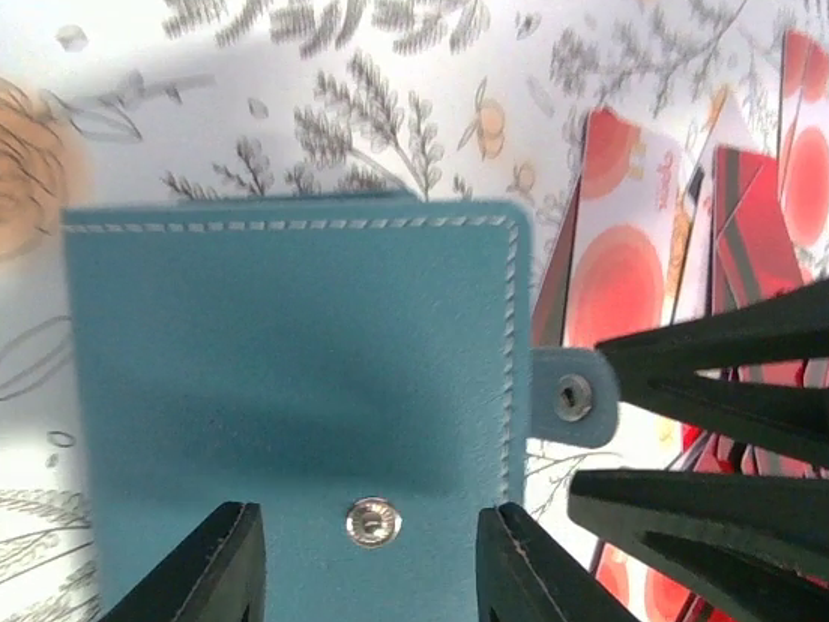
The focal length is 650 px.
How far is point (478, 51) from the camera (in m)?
0.166
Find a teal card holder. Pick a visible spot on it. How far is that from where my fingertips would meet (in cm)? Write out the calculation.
Where the fingertips would meet: pixel (374, 538), depth ≈ 9.5 cm
Teal card holder: pixel (308, 376), depth ≈ 10.4 cm
Forward = object depth - fingertip depth = 10.4 - 9.5 = 0.9 cm
Right of the fingertips ≈ -1.0 cm
Down from the fingertips ≈ -2.3 cm
Distance = √(forward² + right² + down²) = √(0.9² + (-1.0)² + (-2.3)²) = 2.7 cm
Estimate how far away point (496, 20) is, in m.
0.168
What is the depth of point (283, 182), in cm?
13.6
